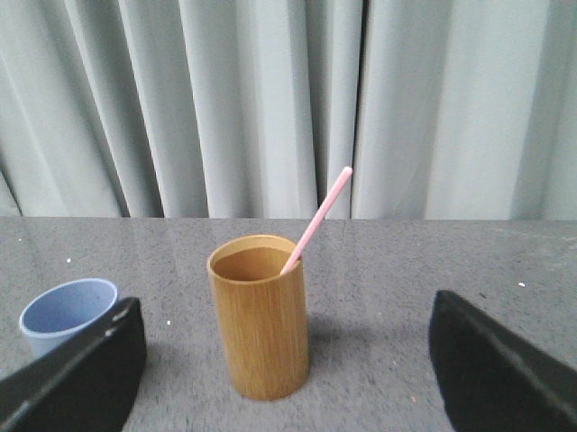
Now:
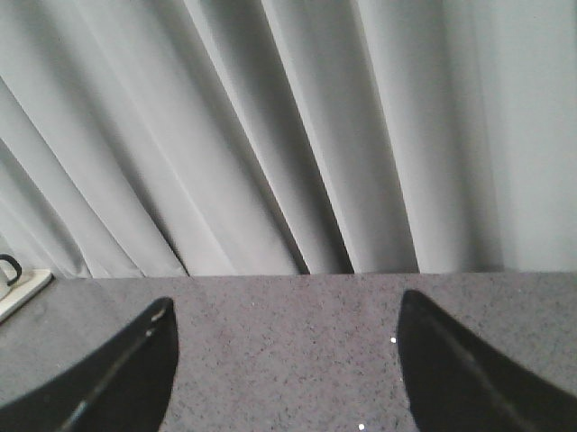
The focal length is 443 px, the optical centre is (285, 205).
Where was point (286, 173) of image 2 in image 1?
[119, 132]
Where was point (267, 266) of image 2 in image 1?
[96, 207]
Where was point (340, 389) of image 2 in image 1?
[140, 268]
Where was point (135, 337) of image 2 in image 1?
on the gripper
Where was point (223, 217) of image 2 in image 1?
[63, 162]
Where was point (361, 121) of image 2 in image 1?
[177, 102]
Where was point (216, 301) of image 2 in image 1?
[49, 229]
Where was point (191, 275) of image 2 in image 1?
[24, 216]
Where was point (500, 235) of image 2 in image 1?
[260, 190]
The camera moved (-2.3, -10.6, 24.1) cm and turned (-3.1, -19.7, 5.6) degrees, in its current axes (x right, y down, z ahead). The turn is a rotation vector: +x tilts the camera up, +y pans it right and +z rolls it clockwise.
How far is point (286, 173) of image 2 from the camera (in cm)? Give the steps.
Match in image 1: (119, 132)
Lens distortion: small
With the camera's turn undone = (119, 132) rotated by (3.1, 19.7, -5.6) degrees = (271, 121)
Shift in y = 121 - 173 = -52 px
Pixels from centre = 121 - 205 = -84 px
Depth = (focal length × move down - pixels from centre × move ahead) / shift = (443 × (-10.6) - (-84) × 24.1) / (-52) = (-4695.8 - (-2024.4)) / (-52) = -2671.4 / (-52) = 51.4 cm
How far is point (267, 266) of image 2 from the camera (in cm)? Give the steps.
Match in image 1: (96, 207)
Lens distortion: small
With the camera's turn undone = (96, 207) rotated by (3.1, 19.7, -5.6) degrees = (258, 193)
Shift in y = 193 - 266 = -73 px
Pixels from centre = 193 - 205 = -12 px
Depth = (focal length × move down - pixels from centre × move ahead) / shift = (443 × (-10.6) - (-12) × 24.1) / (-73) = (-4695.8 - (-289.2)) / (-73) = -4406.6 / (-73) = 60.4 cm
